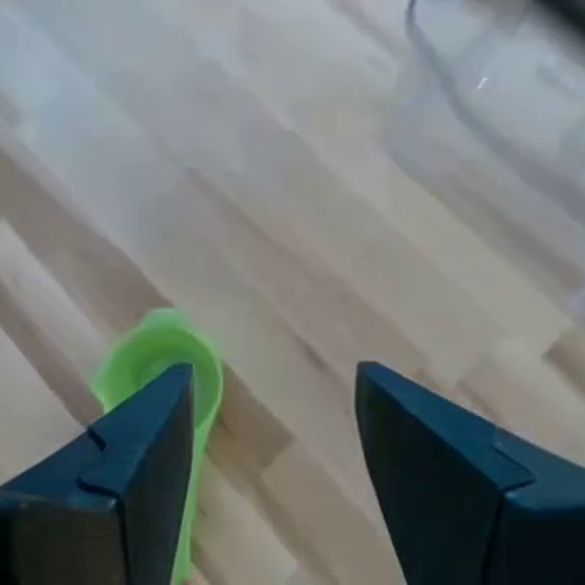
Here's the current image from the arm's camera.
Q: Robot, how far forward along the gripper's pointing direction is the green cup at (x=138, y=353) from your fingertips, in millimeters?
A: 176
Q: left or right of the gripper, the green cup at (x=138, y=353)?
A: left
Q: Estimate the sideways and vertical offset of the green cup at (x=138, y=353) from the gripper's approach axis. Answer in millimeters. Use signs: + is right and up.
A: (-64, -83)
